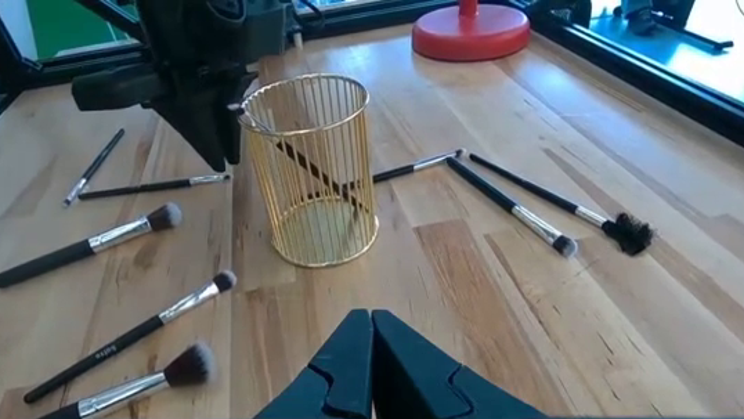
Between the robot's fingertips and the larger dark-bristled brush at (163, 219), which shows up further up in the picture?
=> The larger dark-bristled brush at (163, 219) is further up in the picture.
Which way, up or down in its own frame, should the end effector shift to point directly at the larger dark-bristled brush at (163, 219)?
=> You'd move down.
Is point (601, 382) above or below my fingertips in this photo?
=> In the photo, point (601, 382) is below the fingertips.
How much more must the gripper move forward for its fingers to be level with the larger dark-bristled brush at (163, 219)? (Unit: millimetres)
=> 250 mm forward.
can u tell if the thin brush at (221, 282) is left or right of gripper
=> Hmm, left.
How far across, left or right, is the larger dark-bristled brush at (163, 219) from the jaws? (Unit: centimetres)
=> Maybe 14.6 cm left.
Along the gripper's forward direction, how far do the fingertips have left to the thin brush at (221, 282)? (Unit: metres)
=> 0.180 m or so.
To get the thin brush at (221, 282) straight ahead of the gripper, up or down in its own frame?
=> Move the gripper down.
